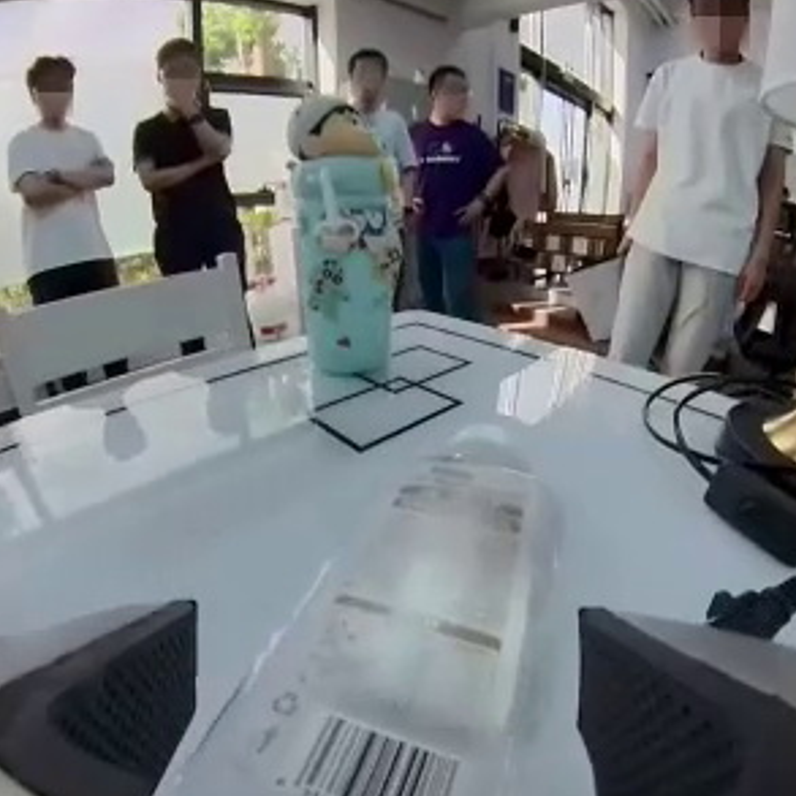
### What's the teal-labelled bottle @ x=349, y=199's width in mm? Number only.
78

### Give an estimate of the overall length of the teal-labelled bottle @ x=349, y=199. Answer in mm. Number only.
167

